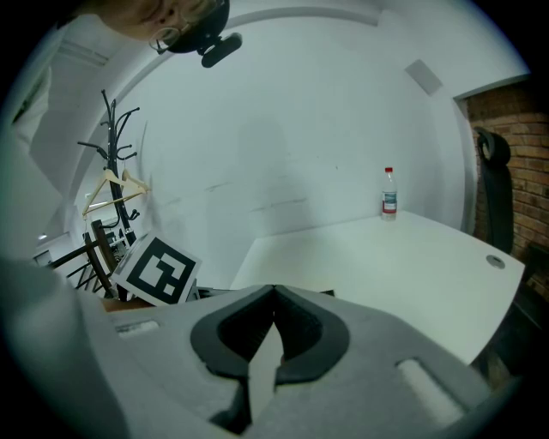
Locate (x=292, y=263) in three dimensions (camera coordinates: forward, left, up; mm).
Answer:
(374, -54, -143)

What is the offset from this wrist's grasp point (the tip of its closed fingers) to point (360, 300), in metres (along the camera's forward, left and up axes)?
(0.091, -0.173, -0.110)

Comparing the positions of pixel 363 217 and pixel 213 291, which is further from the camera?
pixel 363 217

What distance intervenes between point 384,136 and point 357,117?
17.2 cm

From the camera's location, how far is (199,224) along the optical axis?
65.3cm

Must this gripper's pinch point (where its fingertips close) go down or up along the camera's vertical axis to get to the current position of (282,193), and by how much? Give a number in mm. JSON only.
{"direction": "up", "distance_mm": 158}

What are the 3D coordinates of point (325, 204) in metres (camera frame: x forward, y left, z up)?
(0.573, -0.234, 0.055)

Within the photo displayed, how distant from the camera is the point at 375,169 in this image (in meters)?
0.512

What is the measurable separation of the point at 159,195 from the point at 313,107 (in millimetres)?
981

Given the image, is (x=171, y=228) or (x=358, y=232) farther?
(x=171, y=228)

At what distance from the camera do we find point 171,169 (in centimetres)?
59.6

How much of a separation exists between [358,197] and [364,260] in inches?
14.22

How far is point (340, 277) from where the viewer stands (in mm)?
274

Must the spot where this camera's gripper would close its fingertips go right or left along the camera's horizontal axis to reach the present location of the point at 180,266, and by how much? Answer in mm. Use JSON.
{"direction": "left", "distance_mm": 89}

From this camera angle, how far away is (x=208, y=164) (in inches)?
22.65

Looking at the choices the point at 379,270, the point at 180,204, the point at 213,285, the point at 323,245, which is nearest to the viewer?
the point at 379,270

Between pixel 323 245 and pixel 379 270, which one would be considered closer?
pixel 379 270

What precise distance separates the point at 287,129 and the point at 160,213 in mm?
877

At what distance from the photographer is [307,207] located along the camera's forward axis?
0.583m

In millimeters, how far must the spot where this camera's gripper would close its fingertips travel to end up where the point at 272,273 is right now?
264

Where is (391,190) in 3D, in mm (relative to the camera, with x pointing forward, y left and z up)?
(428, -488, 108)

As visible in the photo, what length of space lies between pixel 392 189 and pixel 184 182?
39.33 inches

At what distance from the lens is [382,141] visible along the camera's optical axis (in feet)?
1.564

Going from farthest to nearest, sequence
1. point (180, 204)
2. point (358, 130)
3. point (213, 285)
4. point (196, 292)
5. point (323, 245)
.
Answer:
1. point (213, 285)
2. point (180, 204)
3. point (358, 130)
4. point (323, 245)
5. point (196, 292)

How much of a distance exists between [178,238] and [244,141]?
2.243ft

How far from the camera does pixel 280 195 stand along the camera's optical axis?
1.913 feet

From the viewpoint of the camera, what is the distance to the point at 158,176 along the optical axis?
24.06 inches
